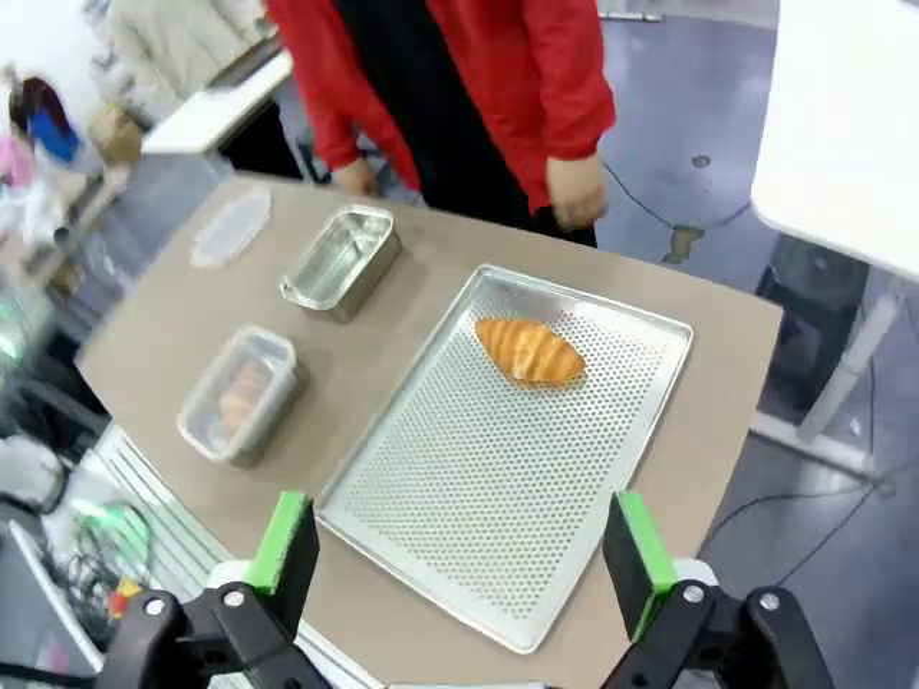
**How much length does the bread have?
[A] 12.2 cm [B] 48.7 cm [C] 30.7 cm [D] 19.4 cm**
A

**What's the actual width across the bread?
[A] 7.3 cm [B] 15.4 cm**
A

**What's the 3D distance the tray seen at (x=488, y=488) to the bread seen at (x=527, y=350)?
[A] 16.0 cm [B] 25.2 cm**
A

